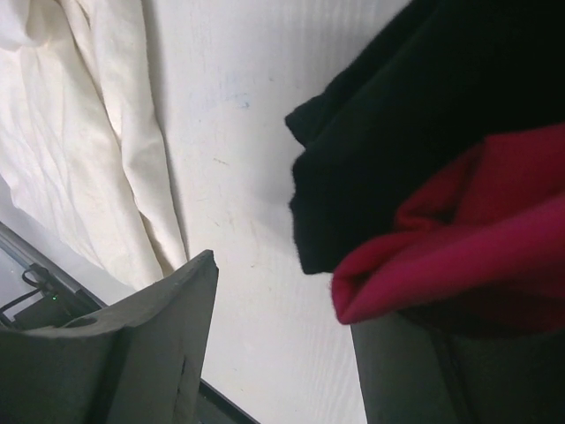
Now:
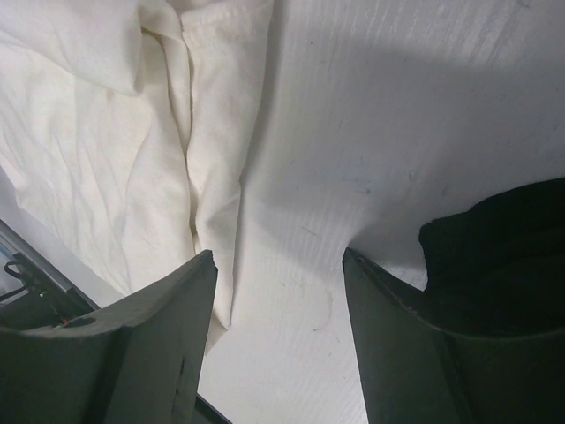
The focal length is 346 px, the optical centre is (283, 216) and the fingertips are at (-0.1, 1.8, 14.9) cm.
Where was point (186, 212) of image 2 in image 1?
[117, 161]
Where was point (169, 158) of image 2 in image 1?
[88, 108]
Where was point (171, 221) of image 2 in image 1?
[104, 171]
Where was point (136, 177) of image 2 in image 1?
[67, 134]
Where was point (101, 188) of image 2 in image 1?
[54, 158]
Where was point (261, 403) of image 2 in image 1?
[238, 364]
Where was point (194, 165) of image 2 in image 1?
[112, 114]
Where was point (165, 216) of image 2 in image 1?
[98, 167]
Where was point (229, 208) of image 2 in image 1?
[152, 152]
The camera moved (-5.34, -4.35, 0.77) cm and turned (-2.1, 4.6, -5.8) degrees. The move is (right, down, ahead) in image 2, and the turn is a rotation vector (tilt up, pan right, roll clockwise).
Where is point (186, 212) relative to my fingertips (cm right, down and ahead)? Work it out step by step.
Match in image 1: (117, 161)
Lens distortion: small
Without the rotation = (117, 161) rotated by (2.1, -4.6, 5.8) degrees = (88, 126)
Disparity in x = 88 - 186 = -98 px
Pixels from centre = 88 - 283 = -195 px
Depth = (focal length · move right - pixels from centre · move ahead) / disparity = (346 · (-5.34) - (-195) · 0.77) / (-98) = (-1847.64 - (-150.15)) / (-98) = -1697.49 / (-98) = 17.3 cm
Right of the camera = (x - centre x) · depth / focal length = (186 - 283) · 17.3 / 346 = -4.9 cm
Down from the camera = (y - centre y) · depth / focal length = (212 - 216) · 17.3 / 346 = -0.2 cm
From the fingertips = (right, down, depth) - fingertips = (-4.9, -0.2, 17.3) - (-0.1, 1.8, 14.9) = (-4.8, -2.0, 2.4) cm
Is that point where the fingertips would close? no
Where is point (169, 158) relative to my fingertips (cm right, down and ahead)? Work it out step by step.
Match in image 1: (88, 108)
Lens distortion: small
Without the rotation = (88, 108) rotated by (2.1, -4.6, 5.8) degrees = (60, 66)
Disparity in x = 60 - 169 = -109 px
Pixels from centre = 60 - 283 = -223 px
Depth = (focal length · move right - pixels from centre · move ahead) / disparity = (346 · (-5.34) - (-223) · 0.77) / (-109) = (-1847.64 - (-171.71)) / (-109) = -1675.93 / (-109) = 15.4 cm
Right of the camera = (x - centre x) · depth / focal length = (169 - 283) · 15.4 / 346 = -5.1 cm
Down from the camera = (y - centre y) · depth / focal length = (158 - 216) · 15.4 / 346 = -2.6 cm
From the fingertips = (right, down, depth) - fingertips = (-5.1, -2.6, 15.4) - (-0.1, 1.8, 14.9) = (-5.0, -4.4, 0.5) cm
Is that point where the fingertips would close? no
